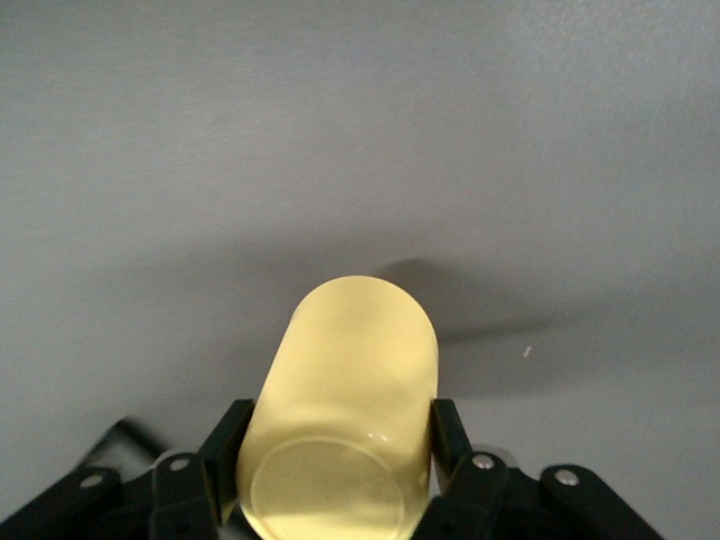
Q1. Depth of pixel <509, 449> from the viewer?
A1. 24.8 cm

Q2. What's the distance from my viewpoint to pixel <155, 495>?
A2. 10.1 cm

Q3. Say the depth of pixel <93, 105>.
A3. 21.8 cm

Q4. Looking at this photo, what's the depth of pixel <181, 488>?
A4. 10.3 cm

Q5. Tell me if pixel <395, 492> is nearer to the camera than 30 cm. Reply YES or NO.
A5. YES

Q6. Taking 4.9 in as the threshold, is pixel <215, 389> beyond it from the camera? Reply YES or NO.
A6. YES

